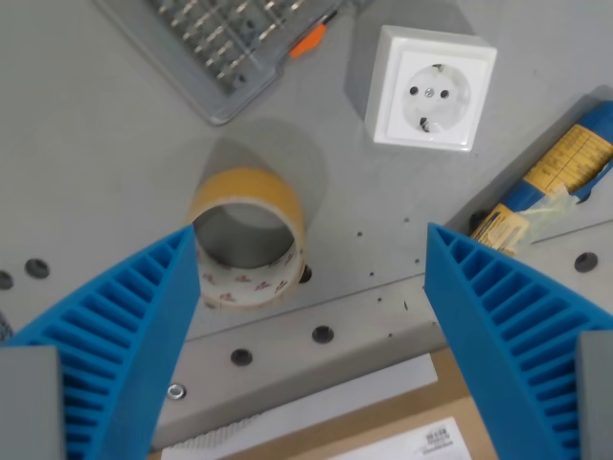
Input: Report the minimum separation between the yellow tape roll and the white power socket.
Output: 2.7 inches
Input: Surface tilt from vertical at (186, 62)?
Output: 86°
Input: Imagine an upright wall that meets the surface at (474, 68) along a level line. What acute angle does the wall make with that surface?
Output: 88°
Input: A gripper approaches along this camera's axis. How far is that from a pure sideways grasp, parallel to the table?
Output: 64°
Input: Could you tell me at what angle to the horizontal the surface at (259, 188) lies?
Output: 89°
